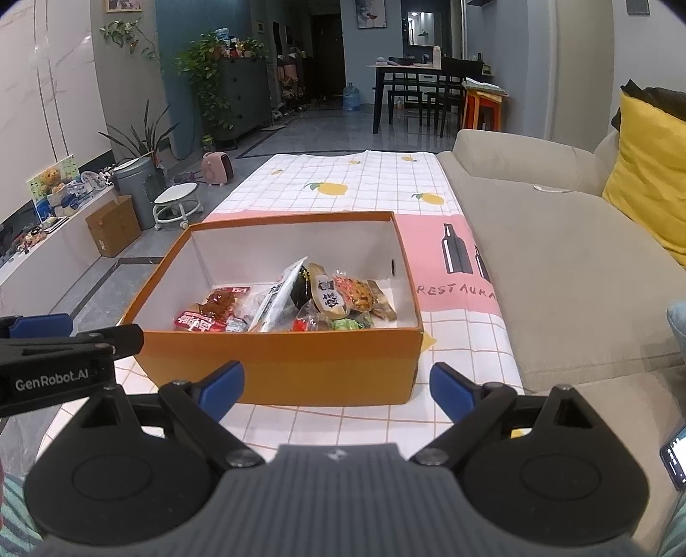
**Quick one: depth of pixel <502, 129>?**
7.7 ft

**From the camera's viewpoint, is pixel <314, 288> closer in than pixel <417, 116>?**
yep

**Pixel <417, 116> and pixel <314, 288>: distance?**
13.9 ft

**Does pixel <449, 396> sit beyond the 0.21 ft mark from the camera?**
yep

**please estimate depth for pixel <441, 111>**
10.6 ft

**Is pixel <570, 70> in front of pixel <405, 160>, as seen from the camera?**
nope

